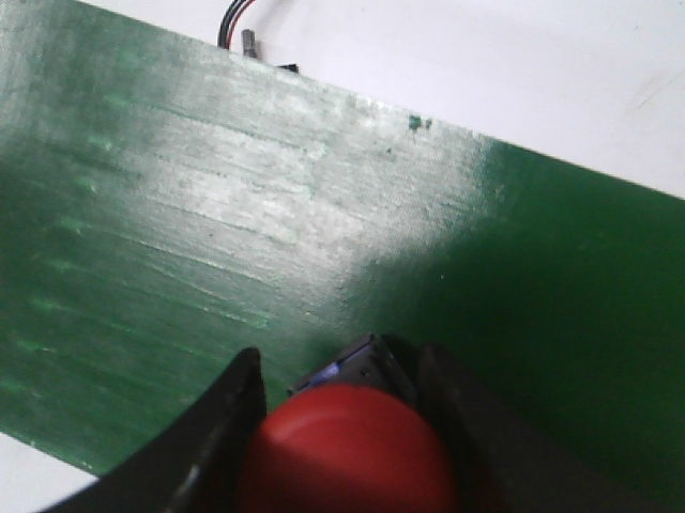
(1) I'd like to know the distance between point (560, 463) and point (181, 346). In mm, please. Digits only.
Solution: 130
(2) For this image, is the camera closer to point (560, 463) or not, when compared with point (245, 175)?
Solution: yep
(3) Which is nearer to the camera, would you say: point (181, 346) or point (353, 55)?
Solution: point (181, 346)
(4) Tell me the distance from the viewpoint to point (582, 445). In mm, please. Digits only.
Solution: 157
(5) In terms of distance to the camera, which is greater: point (348, 471) or point (476, 96)?
Solution: point (476, 96)
